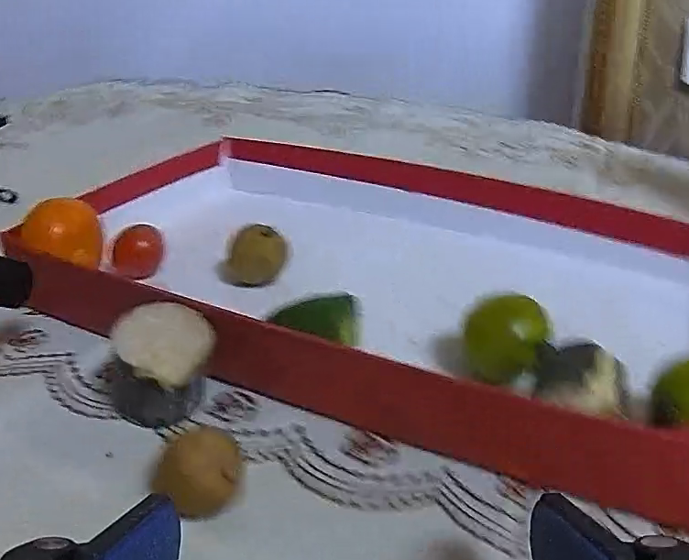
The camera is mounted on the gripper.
What is the true 3D distance from pixel (379, 487) to pixel (524, 448)? Answer in inches. Use a full sentence.
In the real scene, pixel (379, 487) and pixel (524, 448) are separated by 1.8 in, point to point.
Please tell me the depth of pixel (410, 284) as seen from the camera. Answer in inches. Use a full sentence.
Measured from the camera, pixel (410, 284) is 12.6 in away.
Find the depth of pixel (92, 506). Answer in inches. Use a full sentence.
Pixel (92, 506) appears at a camera distance of 7.3 in.
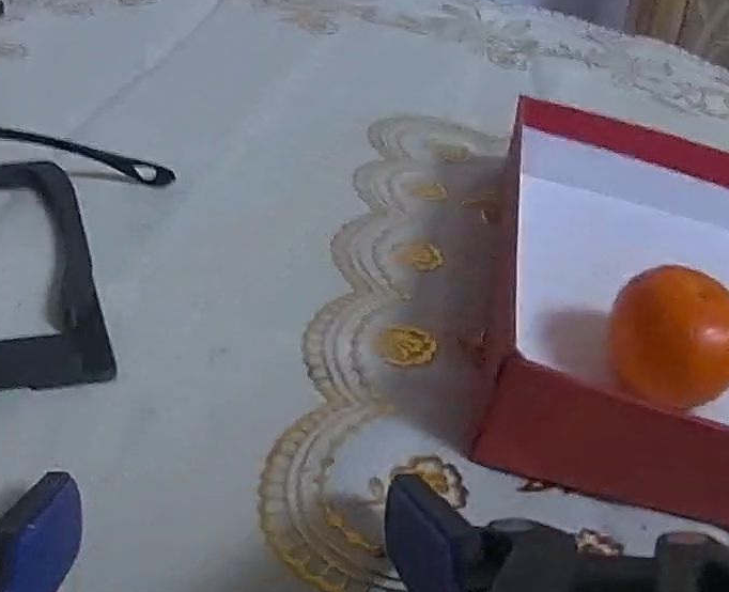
What is the true 3D distance from pixel (422, 465) to pixel (74, 89)? Answer in inches. Use a full sentence.
In the real scene, pixel (422, 465) and pixel (74, 89) are separated by 10.0 in, point to point.
Please tell me the depth of pixel (697, 99) as seen from the camera. Answer in inches. Use a full sentence.
Measured from the camera, pixel (697, 99) is 20.0 in away.
Find the depth of pixel (74, 89). Answer in inches. Use a full sentence.
Pixel (74, 89) appears at a camera distance of 13.6 in.
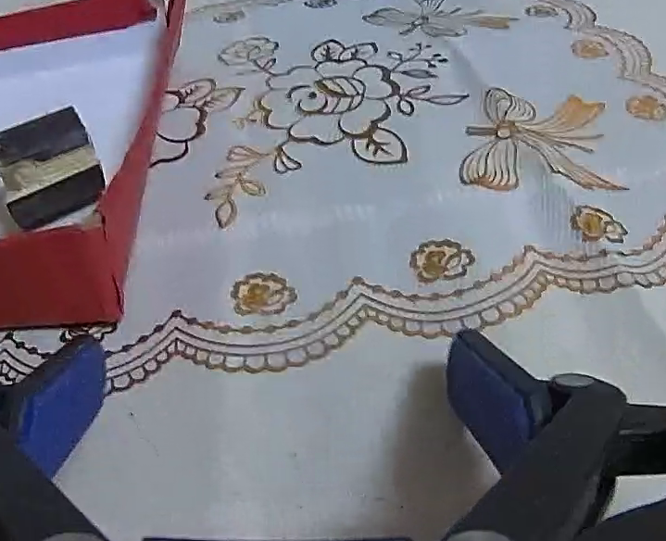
What is the true 3D distance from pixel (304, 59) to pixel (435, 252)? Answer in inches. Use a full sentence.
In the real scene, pixel (304, 59) and pixel (435, 252) are separated by 5.7 in, point to point.
Please tell me the depth of pixel (137, 192) as seen from the camera. Answer in inches. Use a full sentence.
Measured from the camera, pixel (137, 192) is 8.2 in away.
Find the depth of pixel (435, 252). Answer in inches. Use a full sentence.
Pixel (435, 252) appears at a camera distance of 7.9 in.
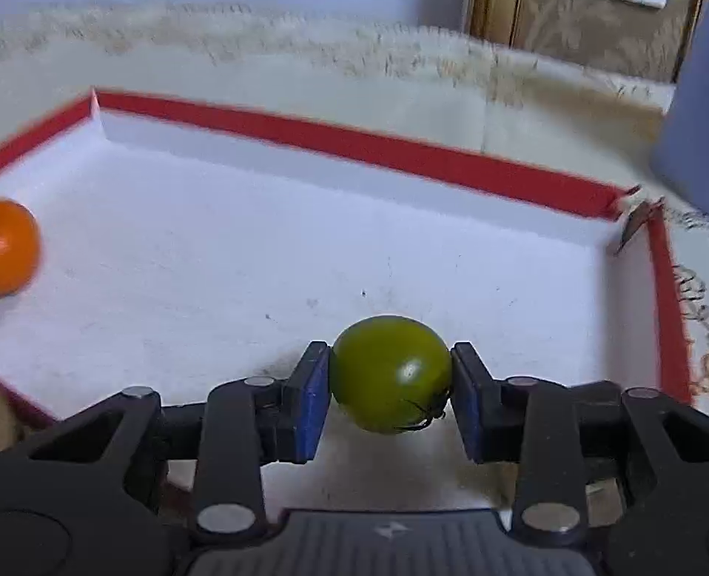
What is the true 3D distance from pixel (367, 489) to pixel (645, 523)? Answer in inches. Use a full sentence.
In the real scene, pixel (367, 489) and pixel (645, 523) are separated by 4.4 in, point to point.
Please tell me the depth of pixel (645, 523) as seen from the camera. Answer in inches. Use a full sentence.
Measured from the camera, pixel (645, 523) is 2.1 in away.
Find the depth of pixel (339, 152). Answer in inches. Use a full sentence.
Pixel (339, 152) appears at a camera distance of 10.5 in.
